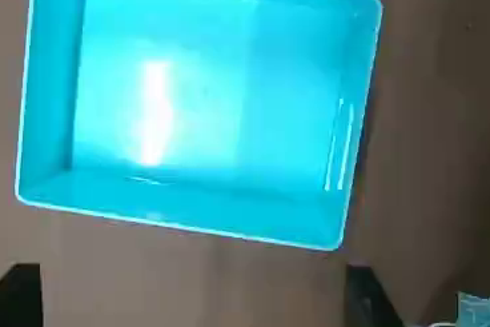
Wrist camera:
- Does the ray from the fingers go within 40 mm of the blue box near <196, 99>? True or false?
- true
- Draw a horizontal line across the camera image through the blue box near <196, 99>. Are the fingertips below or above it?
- below
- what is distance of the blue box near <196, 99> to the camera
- ~584 mm
